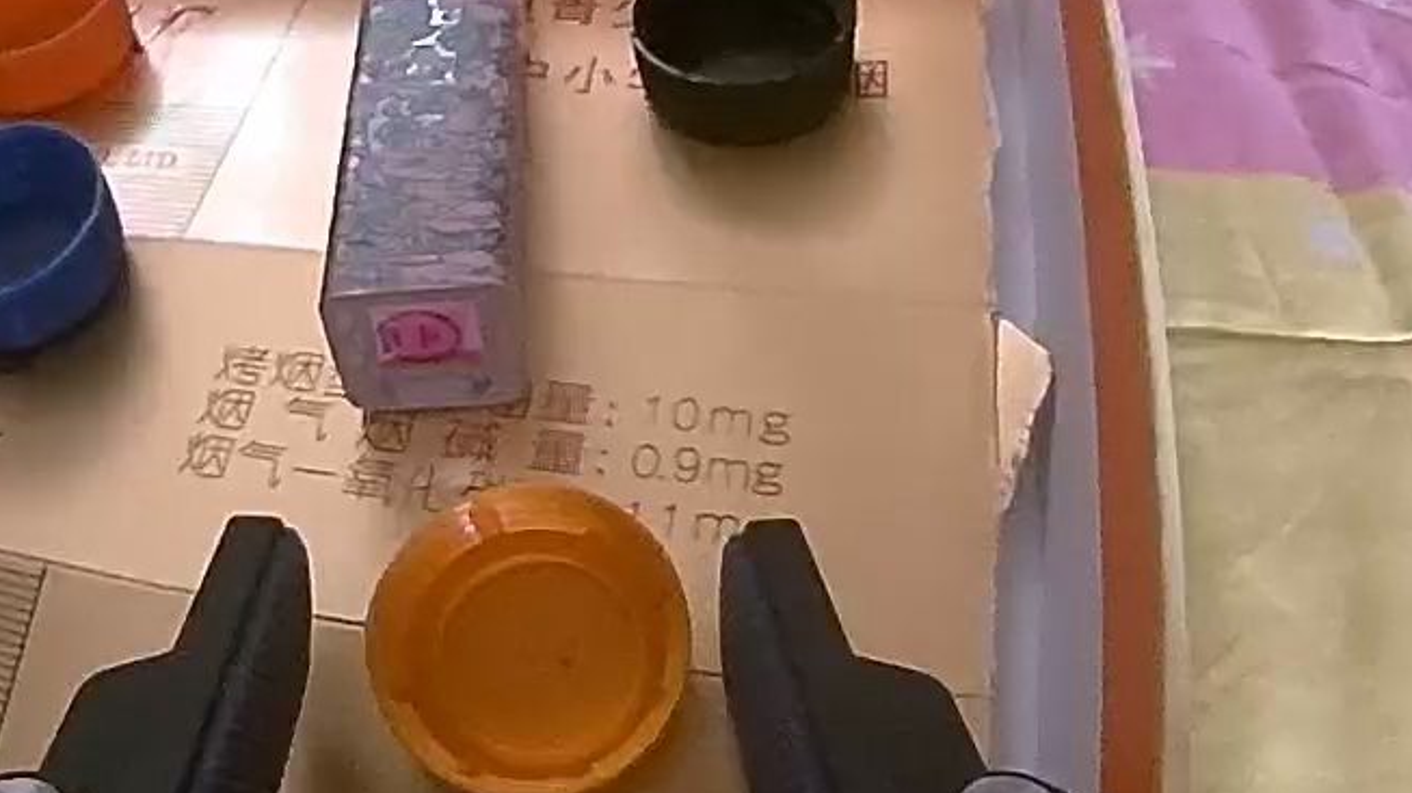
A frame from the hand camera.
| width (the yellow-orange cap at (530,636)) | 31 mm |
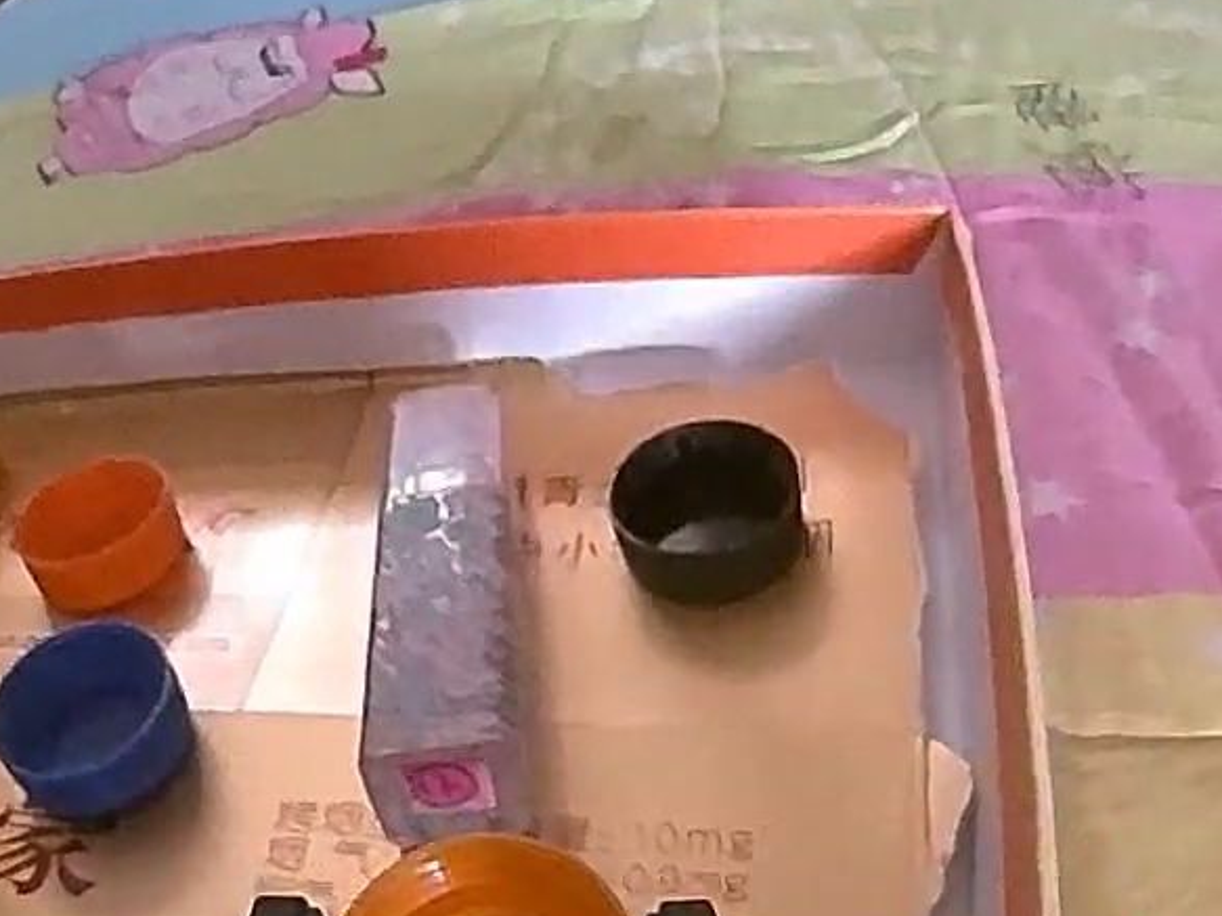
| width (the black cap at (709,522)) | 29 mm |
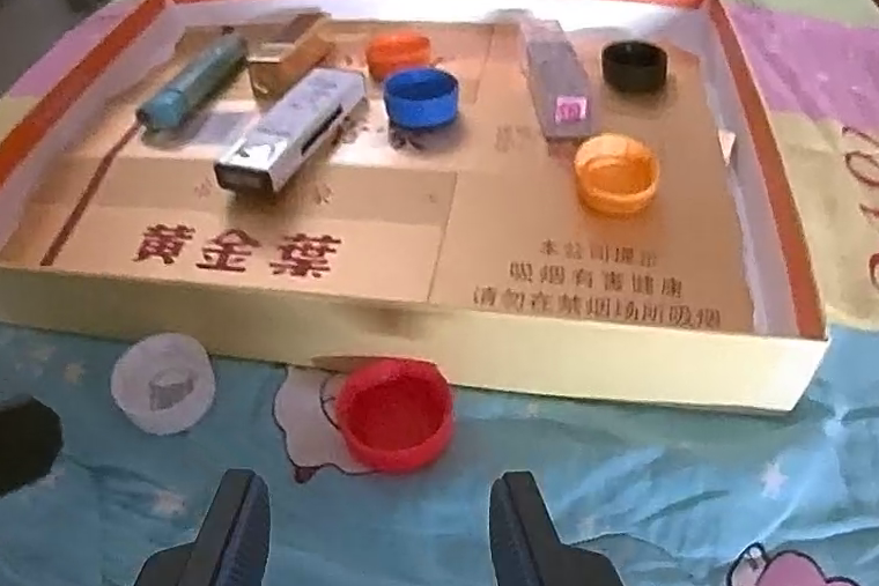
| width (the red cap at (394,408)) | 30 mm |
